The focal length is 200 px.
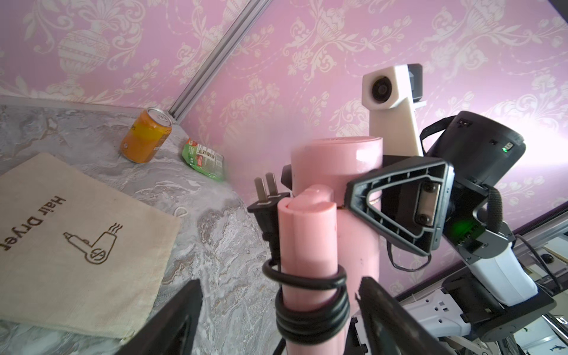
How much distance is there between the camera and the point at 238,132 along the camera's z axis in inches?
28.50

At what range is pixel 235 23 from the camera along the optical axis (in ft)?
2.040

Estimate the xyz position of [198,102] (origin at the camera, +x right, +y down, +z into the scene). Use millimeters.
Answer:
(-305, -247, 733)

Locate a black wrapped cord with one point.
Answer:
[309,309]

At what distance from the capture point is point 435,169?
141mm

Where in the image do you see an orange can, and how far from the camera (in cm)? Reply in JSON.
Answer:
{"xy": [145, 136], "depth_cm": 41.8}

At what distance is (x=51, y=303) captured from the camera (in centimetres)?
23.7

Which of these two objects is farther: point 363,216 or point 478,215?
point 478,215

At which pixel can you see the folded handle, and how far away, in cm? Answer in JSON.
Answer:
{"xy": [306, 234], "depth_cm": 9.8}

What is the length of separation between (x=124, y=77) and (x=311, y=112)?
1.699ft

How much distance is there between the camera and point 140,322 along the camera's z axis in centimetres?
28.4

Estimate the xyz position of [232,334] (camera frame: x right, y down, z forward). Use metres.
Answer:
(-0.093, 0.284, 0.379)

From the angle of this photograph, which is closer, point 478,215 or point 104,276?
point 478,215

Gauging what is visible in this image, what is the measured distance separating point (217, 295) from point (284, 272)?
1.210ft

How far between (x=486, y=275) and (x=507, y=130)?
20.8 cm

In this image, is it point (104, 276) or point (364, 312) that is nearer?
point (364, 312)

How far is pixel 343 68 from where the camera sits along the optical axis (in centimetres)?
61.0

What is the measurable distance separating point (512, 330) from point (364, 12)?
724 millimetres

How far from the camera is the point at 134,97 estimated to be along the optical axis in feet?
1.861

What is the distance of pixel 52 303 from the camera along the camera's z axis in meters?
0.237
